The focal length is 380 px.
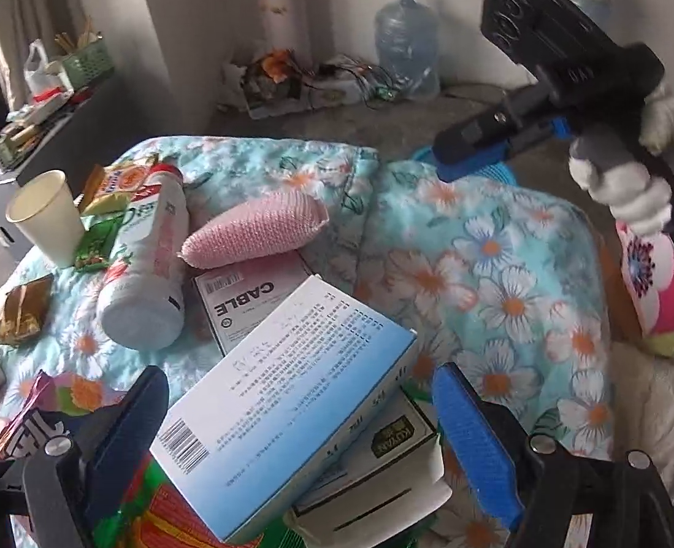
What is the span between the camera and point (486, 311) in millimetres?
276

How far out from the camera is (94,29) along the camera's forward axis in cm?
92.4

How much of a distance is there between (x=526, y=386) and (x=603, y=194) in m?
0.141

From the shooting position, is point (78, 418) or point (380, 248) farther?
point (380, 248)

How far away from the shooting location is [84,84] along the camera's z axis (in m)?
0.885

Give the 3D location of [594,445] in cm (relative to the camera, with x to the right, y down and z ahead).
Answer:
(18.3, 11.8, 19.8)

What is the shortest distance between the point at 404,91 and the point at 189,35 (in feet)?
2.927

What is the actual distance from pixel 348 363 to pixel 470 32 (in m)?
1.728

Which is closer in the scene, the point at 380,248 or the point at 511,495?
the point at 511,495

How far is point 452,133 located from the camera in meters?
0.172

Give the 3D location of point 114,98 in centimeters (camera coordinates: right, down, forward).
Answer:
(-71.2, -57.7, 97.6)

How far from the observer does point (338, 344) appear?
177 millimetres

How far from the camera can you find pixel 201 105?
1342 mm

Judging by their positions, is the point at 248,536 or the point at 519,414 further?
the point at 519,414

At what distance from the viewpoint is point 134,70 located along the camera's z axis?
1074 mm

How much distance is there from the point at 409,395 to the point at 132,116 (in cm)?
132.1

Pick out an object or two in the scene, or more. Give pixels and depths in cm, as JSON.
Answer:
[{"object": "cream box", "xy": [373, 513], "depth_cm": 15.8}]

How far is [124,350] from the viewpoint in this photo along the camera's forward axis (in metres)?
0.256
